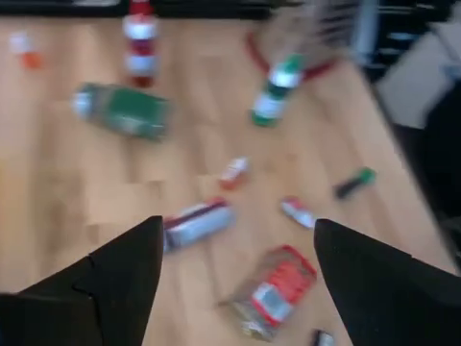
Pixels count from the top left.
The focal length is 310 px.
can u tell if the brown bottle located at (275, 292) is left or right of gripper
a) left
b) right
b

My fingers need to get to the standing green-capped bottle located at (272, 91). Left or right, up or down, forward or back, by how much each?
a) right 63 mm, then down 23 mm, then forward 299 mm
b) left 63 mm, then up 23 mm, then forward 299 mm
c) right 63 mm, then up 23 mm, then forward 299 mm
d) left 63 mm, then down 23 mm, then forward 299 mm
c

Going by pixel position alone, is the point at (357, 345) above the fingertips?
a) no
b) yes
a

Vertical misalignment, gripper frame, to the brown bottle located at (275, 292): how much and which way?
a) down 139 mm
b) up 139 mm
a

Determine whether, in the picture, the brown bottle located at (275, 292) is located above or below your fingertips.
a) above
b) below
b

